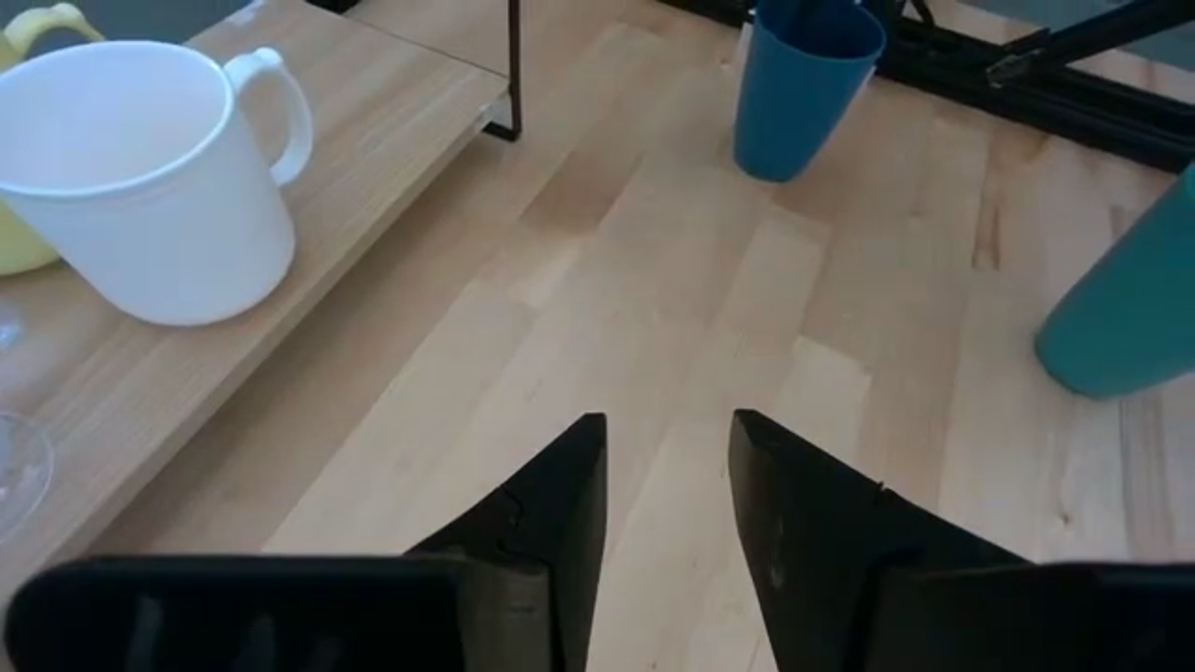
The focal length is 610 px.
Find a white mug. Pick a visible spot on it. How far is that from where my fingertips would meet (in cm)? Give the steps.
Where the fingertips would meet: at (658, 449), depth ≈ 11.0 cm
White mug: at (159, 178), depth ≈ 20.7 cm
Forward = object depth - fingertip depth = 20.7 - 11.0 = 9.7 cm
Right of the fingertips ≈ -16.3 cm
Down from the fingertips ≈ -7.6 cm
Total distance = √(forward² + right² + down²) = √(9.7² + (-16.3)² + (-7.6)²) = 20.4 cm
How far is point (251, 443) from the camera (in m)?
0.294
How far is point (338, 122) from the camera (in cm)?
36.3
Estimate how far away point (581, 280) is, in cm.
37.4
